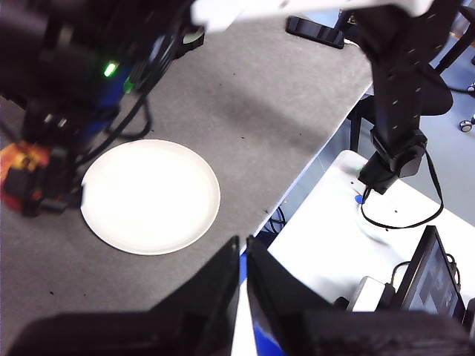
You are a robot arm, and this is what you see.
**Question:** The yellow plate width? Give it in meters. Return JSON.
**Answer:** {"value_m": 0.198}

